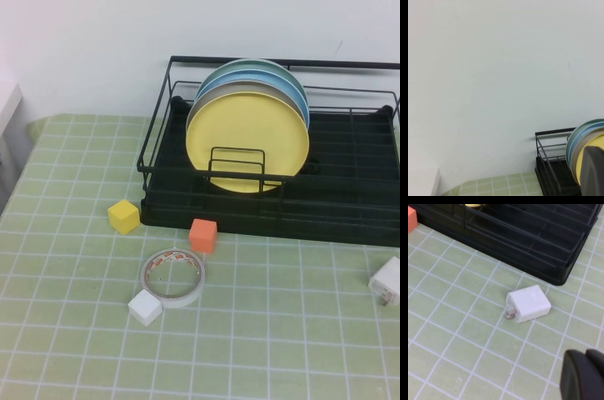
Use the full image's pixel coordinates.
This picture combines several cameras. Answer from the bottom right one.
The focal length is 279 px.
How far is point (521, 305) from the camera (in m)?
0.435
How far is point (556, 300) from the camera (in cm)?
48.4
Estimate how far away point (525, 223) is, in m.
0.558
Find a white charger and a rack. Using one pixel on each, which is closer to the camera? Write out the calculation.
White charger: at (528, 304), depth: about 43.8 cm
Rack: at (519, 225), depth: about 55.3 cm
Compare the depths: 43.8 < 55.3
Answer: white charger
